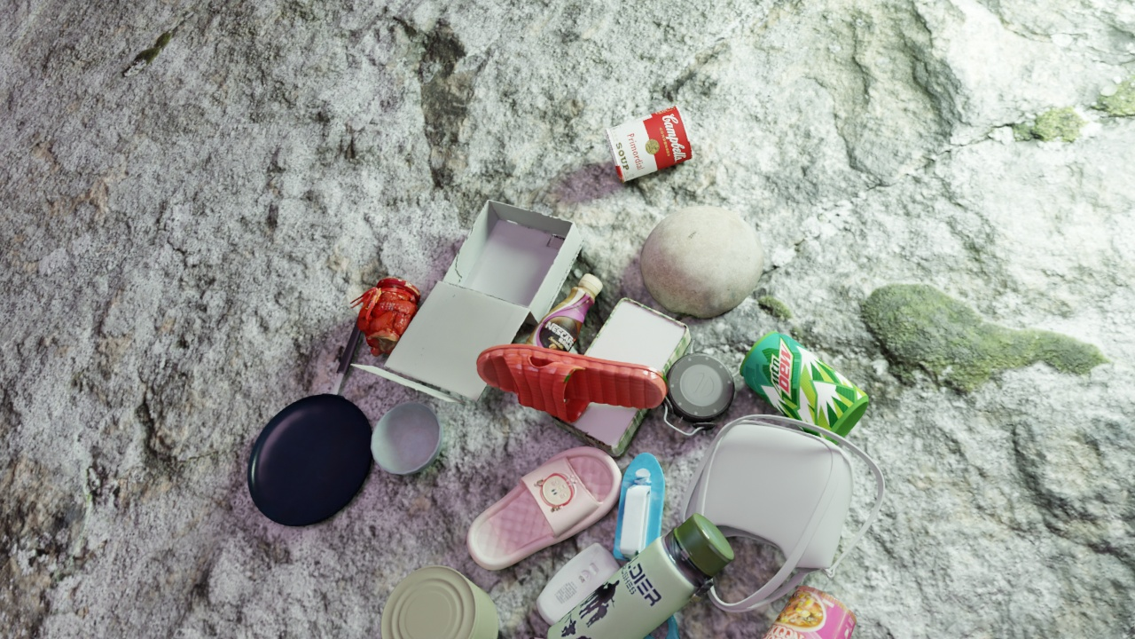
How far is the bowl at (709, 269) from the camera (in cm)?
115.5
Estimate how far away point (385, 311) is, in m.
1.181
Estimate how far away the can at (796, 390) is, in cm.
102.1
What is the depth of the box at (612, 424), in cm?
111.1
